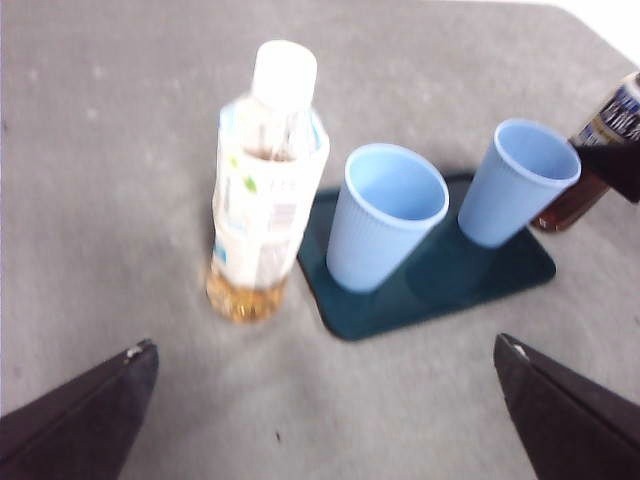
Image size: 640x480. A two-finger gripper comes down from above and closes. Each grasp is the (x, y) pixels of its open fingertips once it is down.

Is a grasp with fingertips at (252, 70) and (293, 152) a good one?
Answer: Yes

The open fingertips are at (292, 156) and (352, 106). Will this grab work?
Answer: No

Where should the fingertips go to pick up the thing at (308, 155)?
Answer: [[202, 95], [340, 141]]

